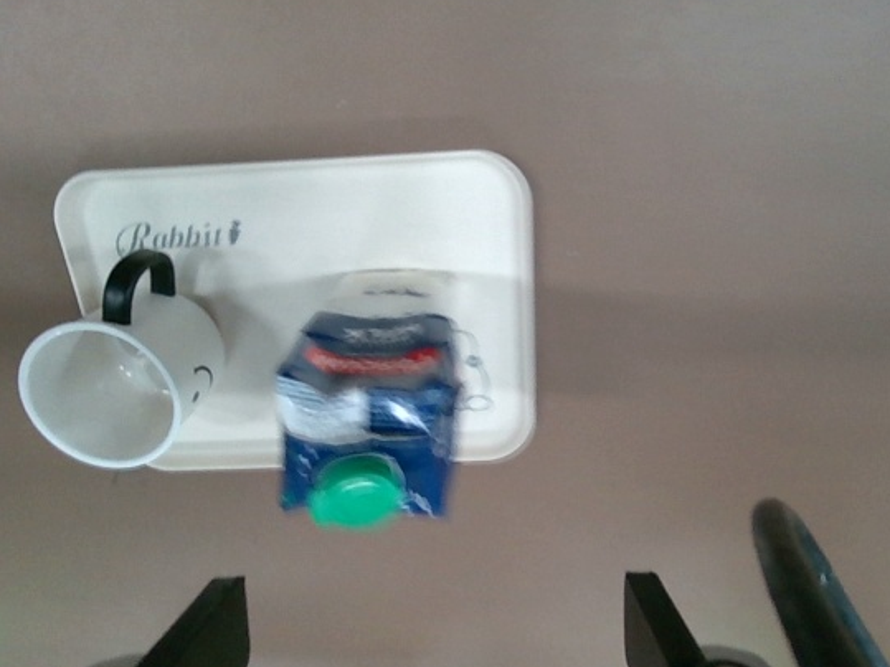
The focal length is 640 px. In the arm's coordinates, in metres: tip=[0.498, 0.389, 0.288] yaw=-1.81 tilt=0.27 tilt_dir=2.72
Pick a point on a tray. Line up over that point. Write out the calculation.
Tray: at (260, 240)
Going straight down, the gripper lands at: (478, 279)
Error right in the picture ≈ -0.146 m
Error up in the picture ≈ 0.027 m
Picture right, in the arm's axes = (cos(yaw), sin(yaw)) = (cos(-1.81), sin(-1.81)) = (-0.237, -0.972)
Picture up, in the arm's axes = (-sin(yaw), cos(yaw)) = (0.972, -0.237)
Move = error right * picture right + error up * picture up = -0.146 * (-0.237, -0.972) + 0.027 * (0.972, -0.237) = (0.061, 0.136) m
Goal = tip + move = (0.498, 0.389) + (0.061, 0.136) = (0.559, 0.525) m
Distance to move = sqrt(0.061^2 + 0.136^2) = 0.149 m
Lined up to begin with (within 0.02 m)? 0.149 >= 0.02, so no
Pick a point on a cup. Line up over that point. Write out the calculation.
Cup: at (113, 382)
Going straight down, the gripper lands at: (478, 279)
Error right in the picture ≈ -0.252 m
Error up in the picture ≈ -0.065 m
Picture right, in the arm's axes = (cos(yaw), sin(yaw)) = (cos(-1.81), sin(-1.81)) = (-0.237, -0.972)
Picture up, in the arm's axes = (-sin(yaw), cos(yaw)) = (0.972, -0.237)
Move = error right * picture right + error up * picture up = -0.252 * (-0.237, -0.972) + (-0.065) * (0.972, -0.237) = (-0.003, 0.260) m
Goal = tip + move = (0.498, 0.389) + (-0.003, 0.260) = (0.495, 0.649) m
Distance to move = sqrt((-0.003)^2 + 0.260^2) = 0.260 m
Lined up to begin with (within 0.02 m)? 0.260 >= 0.02, so no
